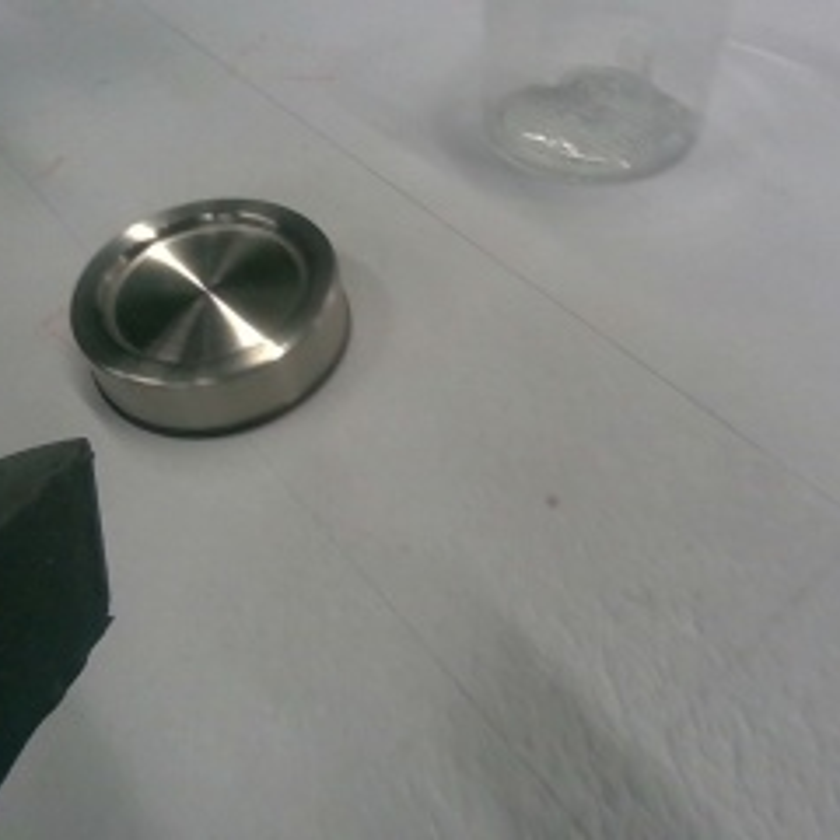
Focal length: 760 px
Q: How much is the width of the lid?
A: Close to 0.066 m.
